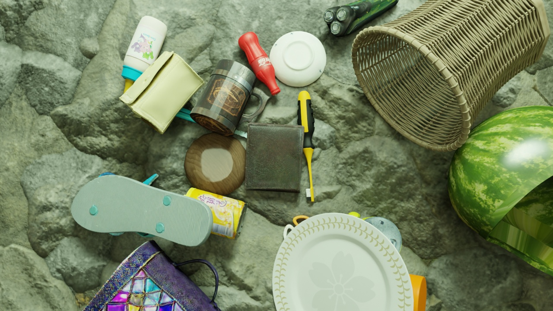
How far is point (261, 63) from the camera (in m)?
0.692
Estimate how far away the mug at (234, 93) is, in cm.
68.6
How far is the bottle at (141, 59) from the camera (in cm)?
70.9
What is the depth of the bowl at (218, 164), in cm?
70.1
